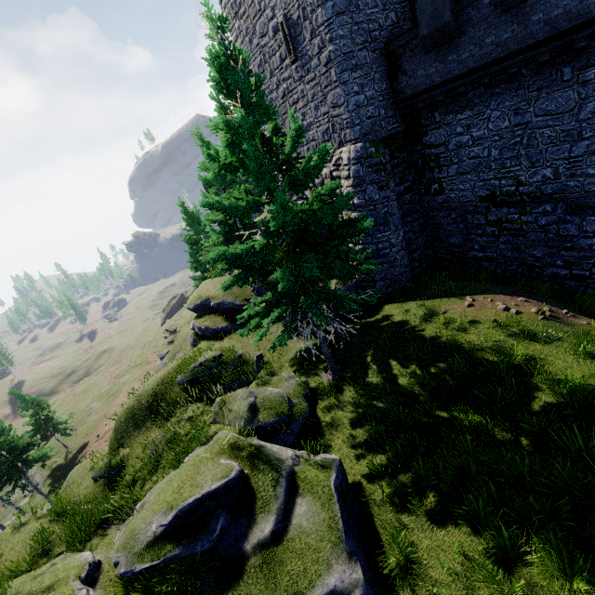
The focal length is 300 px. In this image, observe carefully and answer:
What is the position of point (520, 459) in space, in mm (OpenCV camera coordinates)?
(5014, 3653, 6699)

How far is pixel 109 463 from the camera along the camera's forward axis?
1404cm

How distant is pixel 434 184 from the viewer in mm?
16719

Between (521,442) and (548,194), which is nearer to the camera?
(521,442)

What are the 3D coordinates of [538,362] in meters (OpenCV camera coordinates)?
(6.96, 1.86, 8.58)

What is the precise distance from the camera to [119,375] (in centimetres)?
5697

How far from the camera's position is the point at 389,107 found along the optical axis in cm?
1560

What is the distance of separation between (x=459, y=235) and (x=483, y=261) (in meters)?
1.93

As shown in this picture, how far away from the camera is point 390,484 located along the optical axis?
8.01 meters

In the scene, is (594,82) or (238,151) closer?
(238,151)

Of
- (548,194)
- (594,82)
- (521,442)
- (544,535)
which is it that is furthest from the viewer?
(548,194)

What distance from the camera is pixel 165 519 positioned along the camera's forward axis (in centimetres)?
732

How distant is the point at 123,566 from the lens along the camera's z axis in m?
7.22

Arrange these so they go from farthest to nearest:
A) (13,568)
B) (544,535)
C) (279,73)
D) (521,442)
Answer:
(279,73) → (13,568) → (521,442) → (544,535)

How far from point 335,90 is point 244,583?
18.7 metres

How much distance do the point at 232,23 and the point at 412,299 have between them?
2041 cm

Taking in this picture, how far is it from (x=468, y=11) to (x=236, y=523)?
1916cm

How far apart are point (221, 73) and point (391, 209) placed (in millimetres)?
10155

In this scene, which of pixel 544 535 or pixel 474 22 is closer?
pixel 544 535

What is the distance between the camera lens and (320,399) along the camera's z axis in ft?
40.1

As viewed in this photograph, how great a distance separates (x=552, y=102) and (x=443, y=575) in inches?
623

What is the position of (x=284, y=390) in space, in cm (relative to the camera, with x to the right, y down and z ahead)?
(-52, 387, 1234)

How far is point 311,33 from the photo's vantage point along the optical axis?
14.2m
